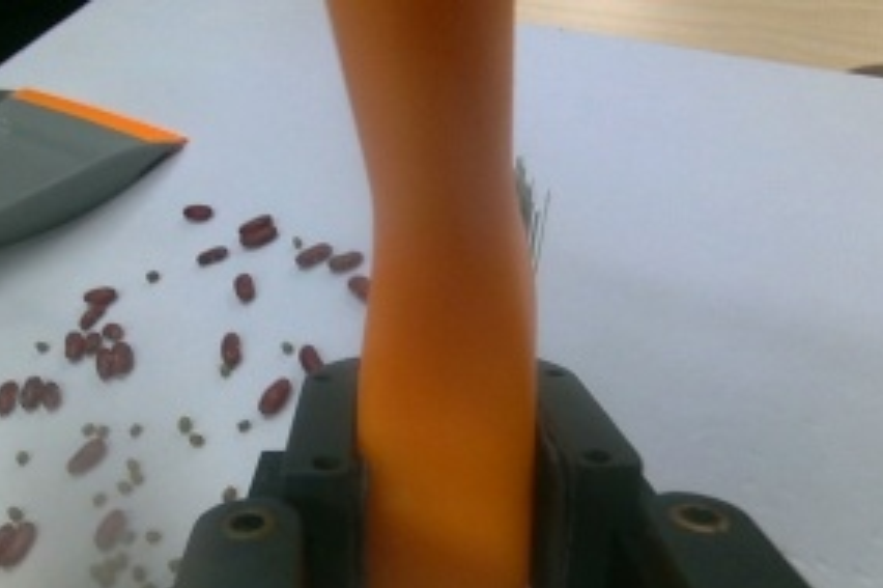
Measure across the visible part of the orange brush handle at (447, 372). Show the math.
Actual size ≈ 2.1 cm
Endpoints: (362, 376), (533, 368)
Size in pixels = √((533 - 362)² + (376 - 368)²) = 171 px
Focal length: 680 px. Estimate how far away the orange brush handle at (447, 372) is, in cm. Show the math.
Depth = focal length × actual size / size in pixels = 680 × 2.1 / 171 = 8.4 cm
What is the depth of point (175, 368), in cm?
28.0
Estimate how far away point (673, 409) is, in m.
0.218
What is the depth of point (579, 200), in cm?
28.2
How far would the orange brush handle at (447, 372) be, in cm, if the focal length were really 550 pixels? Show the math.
Depth = focal length × actual size / size in pixels = 550 × 2.1 / 171 = 6.8 cm
